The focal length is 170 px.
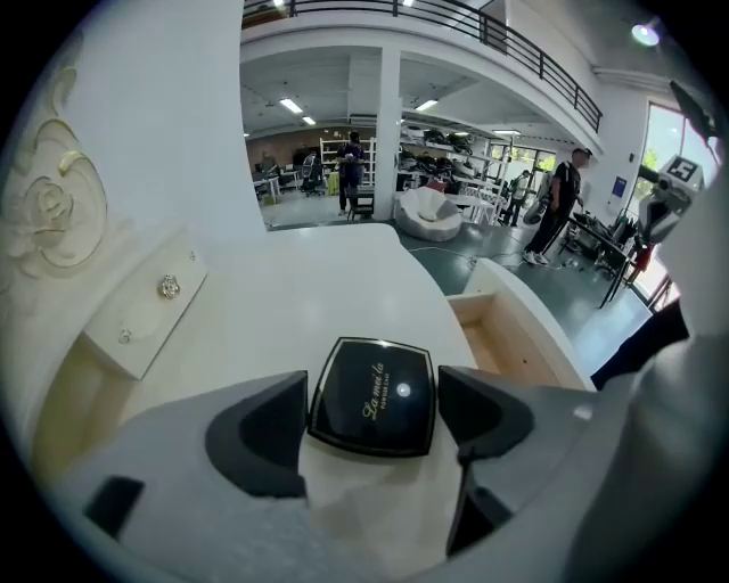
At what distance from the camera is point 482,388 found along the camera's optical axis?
63 millimetres

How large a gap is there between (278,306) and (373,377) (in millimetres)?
128

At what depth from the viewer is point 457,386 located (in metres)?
0.077

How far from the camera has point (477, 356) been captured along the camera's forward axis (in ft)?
0.898

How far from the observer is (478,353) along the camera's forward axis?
278 mm

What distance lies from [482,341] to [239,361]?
0.375 meters

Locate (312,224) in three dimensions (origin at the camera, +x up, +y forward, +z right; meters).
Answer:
(1.136, 2.813, -0.983)

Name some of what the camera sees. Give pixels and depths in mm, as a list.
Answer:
- black compact [373, 394]: 92 mm

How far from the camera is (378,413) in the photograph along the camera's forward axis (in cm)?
8.5

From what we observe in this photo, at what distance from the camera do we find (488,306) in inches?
11.46

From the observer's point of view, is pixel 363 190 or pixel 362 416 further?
pixel 363 190

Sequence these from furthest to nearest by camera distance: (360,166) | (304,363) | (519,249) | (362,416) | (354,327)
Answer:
(360,166) > (519,249) > (354,327) > (304,363) > (362,416)

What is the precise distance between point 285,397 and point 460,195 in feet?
12.711

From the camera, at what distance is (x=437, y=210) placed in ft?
7.407

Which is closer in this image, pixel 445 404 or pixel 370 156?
pixel 445 404

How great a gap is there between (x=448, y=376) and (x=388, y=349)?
40mm

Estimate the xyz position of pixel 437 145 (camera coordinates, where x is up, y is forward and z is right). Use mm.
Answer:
(2074, 1934, 982)

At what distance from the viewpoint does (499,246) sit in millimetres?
2221
